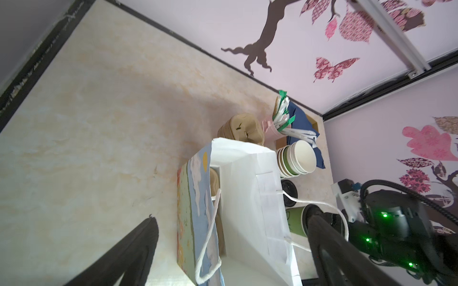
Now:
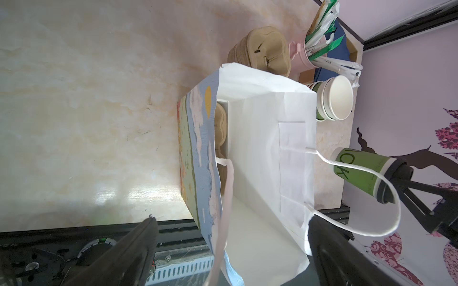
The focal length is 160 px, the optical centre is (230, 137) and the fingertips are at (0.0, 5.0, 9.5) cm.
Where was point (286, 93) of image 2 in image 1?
[257, 153]
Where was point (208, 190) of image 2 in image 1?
[205, 233]
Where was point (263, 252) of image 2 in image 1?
out of view
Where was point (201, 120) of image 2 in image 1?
[199, 177]
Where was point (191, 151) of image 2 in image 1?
[190, 207]
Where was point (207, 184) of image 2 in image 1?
[205, 229]
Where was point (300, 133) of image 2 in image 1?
[271, 180]
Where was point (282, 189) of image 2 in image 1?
[267, 231]
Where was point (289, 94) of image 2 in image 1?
[260, 154]
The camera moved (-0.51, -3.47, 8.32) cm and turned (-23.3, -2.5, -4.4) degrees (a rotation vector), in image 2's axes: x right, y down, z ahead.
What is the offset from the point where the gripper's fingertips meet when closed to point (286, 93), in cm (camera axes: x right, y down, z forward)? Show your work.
In image 1: (257, 153)
Lens distortion: small
With the camera's turn undone = (257, 153) rotated by (23.3, 2.5, 4.4) degrees = (267, 89)
Disparity in x = 267 − 286 = -19 px
Pixels from centre = 267 − 230 = 37 px
Depth = (focal length × move right − pixels from centre × move ahead) ÷ disparity = (160 × (-0.51) − 37 × 8.32) ÷ (-19) = (-81.6 − 307.84) ÷ (-19) = -389.44 ÷ (-19) = 20.5 cm
Right of the camera ≈ 7.1 cm
Down from the camera ≈ -5.3 cm
From the fingertips = (right, down, depth) − fingertips = (7.1, -5.3, 20.5) − (0.0, 5.0, 9.5) = (7.1, -10.3, 11.0) cm
Would closing now pinch that exact spot? no
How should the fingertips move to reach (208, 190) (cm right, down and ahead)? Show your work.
In image 1: (205, 233)
Lens distortion: small, but non-square pixels can throw off triangulation
Depth ≈ 19.2 cm
Right of the camera ≈ -2.7 cm
Down from the camera ≈ 6.0 cm
From the fingertips = (right, down, depth) − fingertips = (-2.7, 6.0, 19.2) − (0.0, 5.0, 9.5) = (-2.7, 1.0, 9.7) cm
Would closing now pinch that exact spot? no
